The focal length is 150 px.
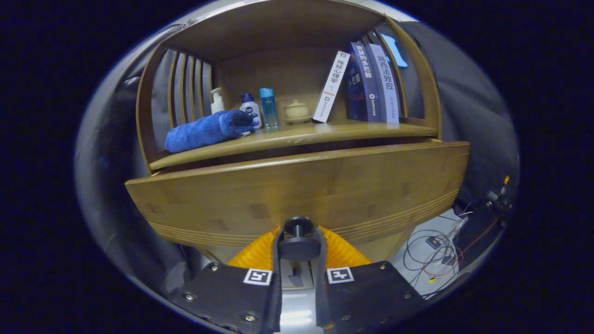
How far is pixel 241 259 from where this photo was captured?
3.22 inches

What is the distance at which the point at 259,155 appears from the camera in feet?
0.609

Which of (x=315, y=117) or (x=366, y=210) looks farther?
(x=315, y=117)

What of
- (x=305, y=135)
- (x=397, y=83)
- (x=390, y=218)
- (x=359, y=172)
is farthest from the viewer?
(x=397, y=83)

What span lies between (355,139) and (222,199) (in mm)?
175

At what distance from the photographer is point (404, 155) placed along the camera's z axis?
11.8 cm

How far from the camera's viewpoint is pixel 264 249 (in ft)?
0.328

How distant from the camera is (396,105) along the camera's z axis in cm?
25.5

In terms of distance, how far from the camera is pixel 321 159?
119mm

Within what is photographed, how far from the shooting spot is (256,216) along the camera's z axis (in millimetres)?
137

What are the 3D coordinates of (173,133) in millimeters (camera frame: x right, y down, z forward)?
(-252, -90, 212)

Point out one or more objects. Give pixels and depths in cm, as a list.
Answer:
- blue towel (204,131): 21.3 cm
- countertop (297,134): 18.7 cm

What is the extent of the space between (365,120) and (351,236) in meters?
0.301

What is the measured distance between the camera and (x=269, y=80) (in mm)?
425

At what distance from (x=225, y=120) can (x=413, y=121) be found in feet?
1.200

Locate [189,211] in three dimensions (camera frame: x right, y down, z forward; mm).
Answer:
(-125, 50, 133)

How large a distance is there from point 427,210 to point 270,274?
8.08 inches

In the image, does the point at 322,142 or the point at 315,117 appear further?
the point at 315,117
